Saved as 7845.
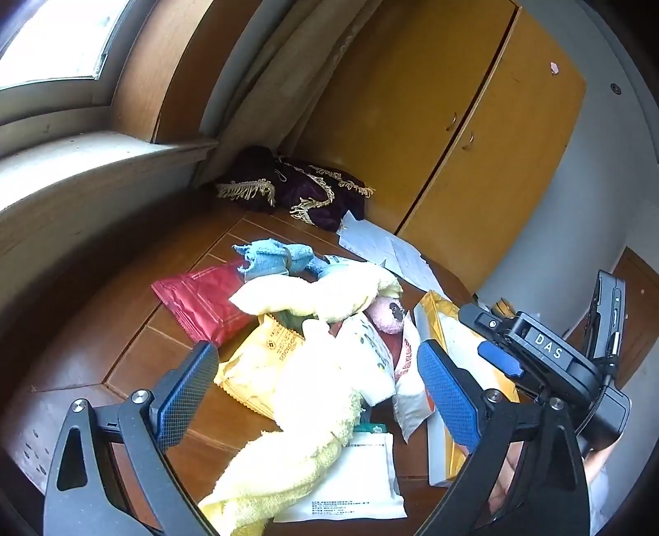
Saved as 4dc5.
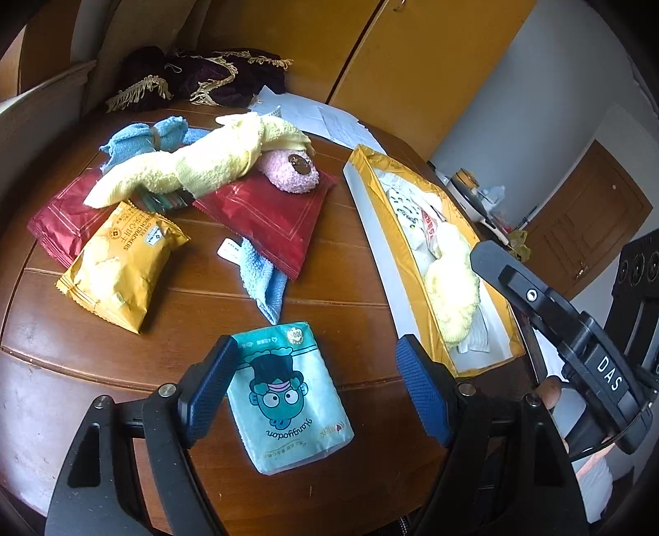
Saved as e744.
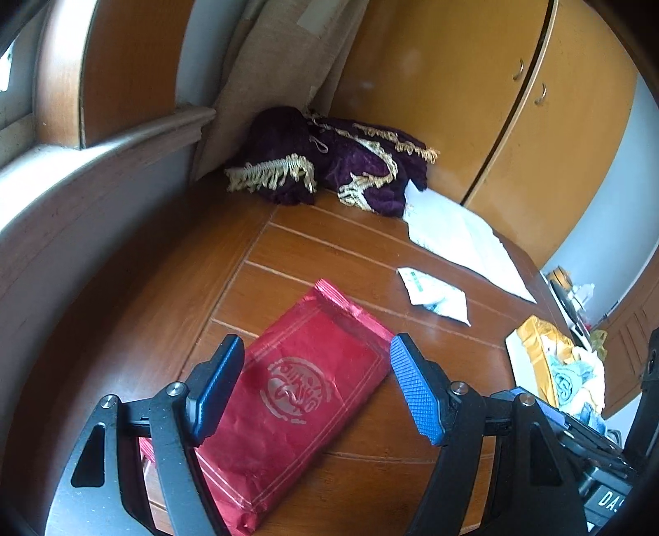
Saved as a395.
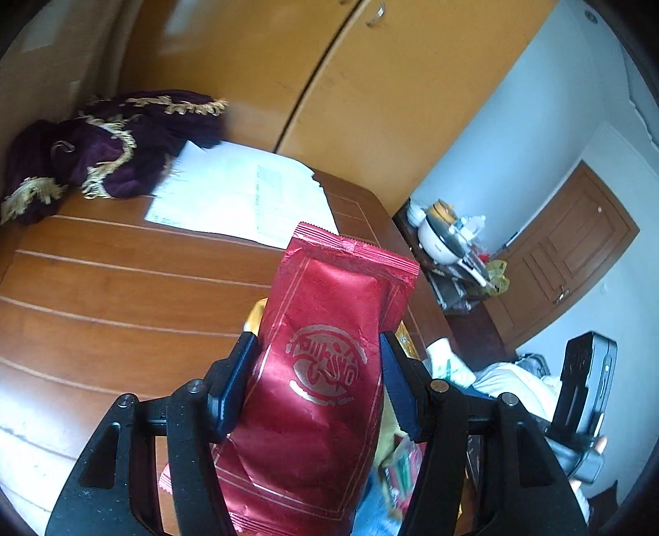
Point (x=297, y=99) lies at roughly 44.7 centimetres from the camera.
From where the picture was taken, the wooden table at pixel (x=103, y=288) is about 18.3 centimetres away.
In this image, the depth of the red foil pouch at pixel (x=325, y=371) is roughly 9.5 centimetres.
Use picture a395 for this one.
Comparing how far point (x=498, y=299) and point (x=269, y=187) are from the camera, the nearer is point (x=269, y=187).
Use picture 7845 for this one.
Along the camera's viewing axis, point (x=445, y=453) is 18.8 centimetres out.
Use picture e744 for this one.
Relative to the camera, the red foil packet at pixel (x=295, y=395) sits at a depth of 12.2 centimetres.
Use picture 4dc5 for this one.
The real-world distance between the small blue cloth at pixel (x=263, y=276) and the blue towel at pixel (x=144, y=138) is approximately 15.5 centimetres.
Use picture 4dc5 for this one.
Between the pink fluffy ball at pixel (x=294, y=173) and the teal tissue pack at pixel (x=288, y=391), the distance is 16.0 centimetres.
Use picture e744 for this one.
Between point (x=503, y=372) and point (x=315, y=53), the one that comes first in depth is point (x=503, y=372).
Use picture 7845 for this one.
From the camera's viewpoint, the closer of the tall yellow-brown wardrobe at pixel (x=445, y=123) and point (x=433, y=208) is the tall yellow-brown wardrobe at pixel (x=445, y=123).
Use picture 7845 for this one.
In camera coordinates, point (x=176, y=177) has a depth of 32.6 centimetres.
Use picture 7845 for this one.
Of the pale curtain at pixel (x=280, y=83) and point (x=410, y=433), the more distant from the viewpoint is the pale curtain at pixel (x=280, y=83).
